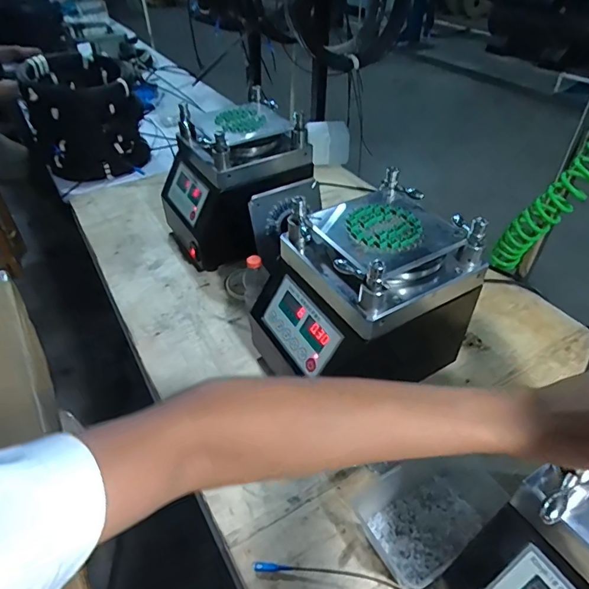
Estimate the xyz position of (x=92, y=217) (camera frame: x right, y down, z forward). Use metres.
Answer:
(-0.533, -0.202, 1.183)

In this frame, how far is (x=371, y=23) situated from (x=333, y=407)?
128.3cm

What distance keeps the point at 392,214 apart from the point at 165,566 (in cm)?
109.5

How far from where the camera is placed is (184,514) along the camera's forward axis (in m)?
1.215

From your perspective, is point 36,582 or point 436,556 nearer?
point 36,582

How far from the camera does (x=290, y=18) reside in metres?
1.195

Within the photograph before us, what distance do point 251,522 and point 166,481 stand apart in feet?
1.189

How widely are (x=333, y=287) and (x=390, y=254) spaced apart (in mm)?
87

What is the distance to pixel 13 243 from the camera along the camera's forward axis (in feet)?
8.035

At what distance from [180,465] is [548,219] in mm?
821

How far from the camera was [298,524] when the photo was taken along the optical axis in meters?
0.593

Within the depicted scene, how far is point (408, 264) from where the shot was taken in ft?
1.872

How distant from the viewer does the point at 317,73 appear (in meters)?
1.337

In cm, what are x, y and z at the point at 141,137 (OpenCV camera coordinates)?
(-48.8, -50.1, 143.1)

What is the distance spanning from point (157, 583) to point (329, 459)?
1110 mm

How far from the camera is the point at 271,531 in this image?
0.587 metres

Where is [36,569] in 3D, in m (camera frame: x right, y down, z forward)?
(-0.117, 0.125, 0.204)

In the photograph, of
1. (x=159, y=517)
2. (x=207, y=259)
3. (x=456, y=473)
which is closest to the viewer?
(x=456, y=473)

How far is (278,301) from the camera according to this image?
70.0cm

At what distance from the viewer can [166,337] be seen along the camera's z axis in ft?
2.822

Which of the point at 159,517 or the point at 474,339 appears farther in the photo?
the point at 159,517

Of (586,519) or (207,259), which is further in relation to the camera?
(207,259)

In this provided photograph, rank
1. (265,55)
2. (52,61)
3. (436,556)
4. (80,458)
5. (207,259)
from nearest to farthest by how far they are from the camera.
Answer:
(80,458), (436,556), (207,259), (52,61), (265,55)
